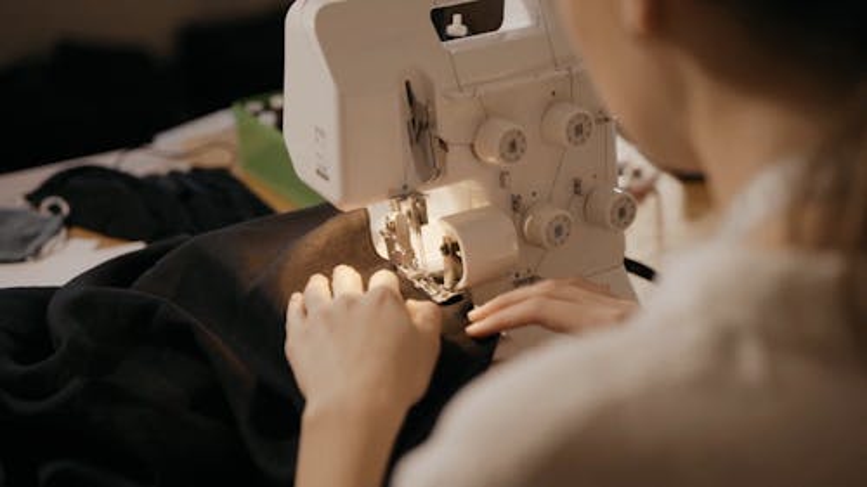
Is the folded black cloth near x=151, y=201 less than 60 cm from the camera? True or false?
False.
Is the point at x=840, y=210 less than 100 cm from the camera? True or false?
True.
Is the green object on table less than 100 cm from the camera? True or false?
False.
